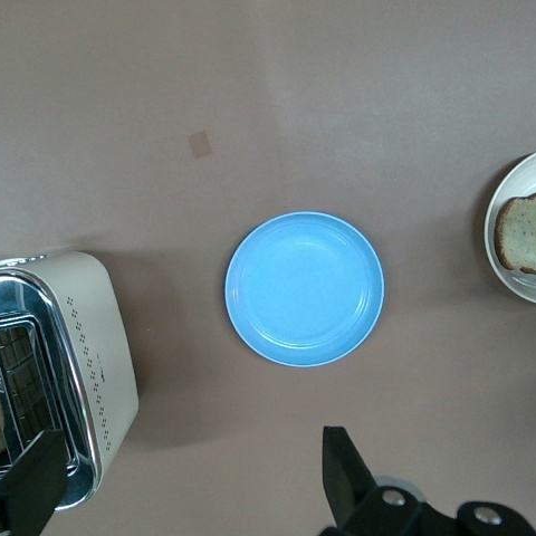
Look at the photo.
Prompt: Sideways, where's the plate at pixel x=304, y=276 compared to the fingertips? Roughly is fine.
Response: 11 cm to the right

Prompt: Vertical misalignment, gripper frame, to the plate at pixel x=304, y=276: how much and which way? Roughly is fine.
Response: 2 cm up

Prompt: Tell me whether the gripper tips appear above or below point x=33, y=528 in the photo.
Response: above

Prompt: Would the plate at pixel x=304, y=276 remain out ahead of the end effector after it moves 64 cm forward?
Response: no

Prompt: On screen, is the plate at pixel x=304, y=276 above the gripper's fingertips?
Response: yes

